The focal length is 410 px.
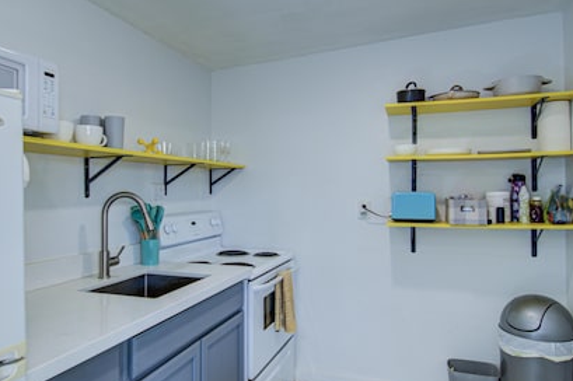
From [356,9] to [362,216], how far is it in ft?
4.38

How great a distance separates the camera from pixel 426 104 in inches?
95.0

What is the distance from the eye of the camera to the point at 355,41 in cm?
273

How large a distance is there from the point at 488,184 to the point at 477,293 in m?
0.67

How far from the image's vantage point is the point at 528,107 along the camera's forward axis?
2.47 metres

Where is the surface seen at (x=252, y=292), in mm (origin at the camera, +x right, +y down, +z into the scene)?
(-188, 543, 2249)

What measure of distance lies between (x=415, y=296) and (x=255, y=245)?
115cm

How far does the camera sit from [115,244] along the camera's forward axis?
2.21 meters

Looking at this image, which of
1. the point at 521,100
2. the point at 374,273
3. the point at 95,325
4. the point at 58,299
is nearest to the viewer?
the point at 95,325

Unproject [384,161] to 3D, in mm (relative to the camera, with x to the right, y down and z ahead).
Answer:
(648, -200, 2780)

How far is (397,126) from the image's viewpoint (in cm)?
276

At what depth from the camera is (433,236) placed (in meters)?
2.71

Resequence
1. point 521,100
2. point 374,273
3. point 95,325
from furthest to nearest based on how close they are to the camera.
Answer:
point 374,273 → point 521,100 → point 95,325

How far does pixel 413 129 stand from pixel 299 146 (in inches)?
31.5

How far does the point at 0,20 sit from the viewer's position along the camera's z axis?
155 cm

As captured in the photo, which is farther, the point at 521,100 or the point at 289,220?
the point at 289,220

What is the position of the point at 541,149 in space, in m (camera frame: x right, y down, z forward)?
(1.40, -0.24, 2.36)

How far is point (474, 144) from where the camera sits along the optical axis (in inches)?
102

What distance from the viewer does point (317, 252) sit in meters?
2.96

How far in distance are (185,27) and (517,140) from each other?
210cm

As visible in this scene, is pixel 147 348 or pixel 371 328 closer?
pixel 147 348

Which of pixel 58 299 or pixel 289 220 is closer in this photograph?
pixel 58 299

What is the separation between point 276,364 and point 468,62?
2246 mm
